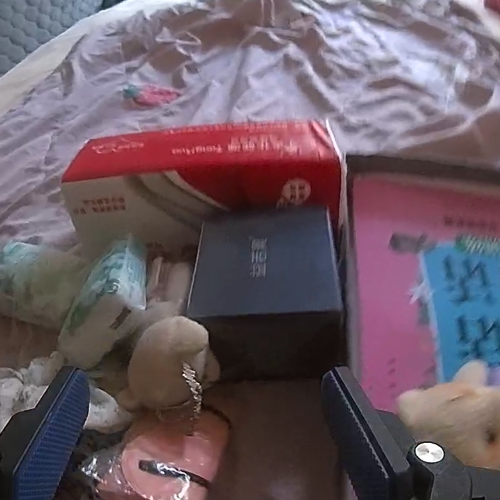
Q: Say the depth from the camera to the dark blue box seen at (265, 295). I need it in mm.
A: roughly 188 mm
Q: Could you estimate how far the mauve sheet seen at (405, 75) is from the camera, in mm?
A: roughly 448 mm
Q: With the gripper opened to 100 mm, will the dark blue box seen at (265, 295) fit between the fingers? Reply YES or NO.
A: YES
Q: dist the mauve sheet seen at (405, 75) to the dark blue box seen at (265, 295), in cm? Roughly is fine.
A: roughly 44 cm
